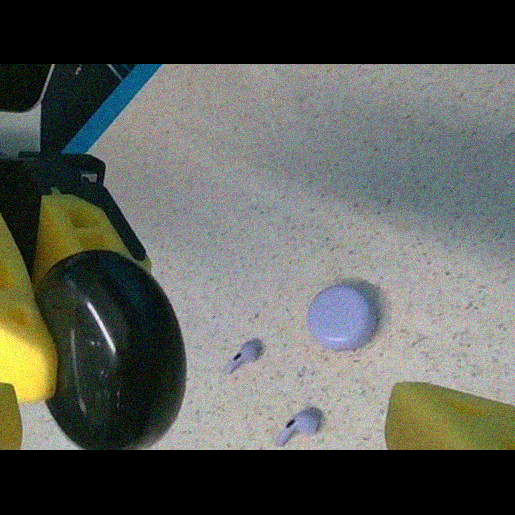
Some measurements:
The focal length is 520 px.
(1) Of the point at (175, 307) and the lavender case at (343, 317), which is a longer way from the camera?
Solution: point at (175, 307)
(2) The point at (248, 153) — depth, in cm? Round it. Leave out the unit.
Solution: 54
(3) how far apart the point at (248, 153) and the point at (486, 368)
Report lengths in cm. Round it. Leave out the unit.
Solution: 30
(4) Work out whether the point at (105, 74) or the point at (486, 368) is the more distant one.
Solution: point at (105, 74)
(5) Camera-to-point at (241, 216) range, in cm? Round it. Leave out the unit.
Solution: 50
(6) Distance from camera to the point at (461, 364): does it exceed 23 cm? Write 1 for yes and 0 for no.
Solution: 1
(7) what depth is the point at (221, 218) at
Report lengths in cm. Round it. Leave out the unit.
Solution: 51
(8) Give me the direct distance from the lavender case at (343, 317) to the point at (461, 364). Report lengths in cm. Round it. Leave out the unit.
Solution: 8
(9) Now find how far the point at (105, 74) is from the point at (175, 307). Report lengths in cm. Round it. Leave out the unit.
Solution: 45
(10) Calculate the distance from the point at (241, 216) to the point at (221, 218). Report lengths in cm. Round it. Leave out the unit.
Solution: 2
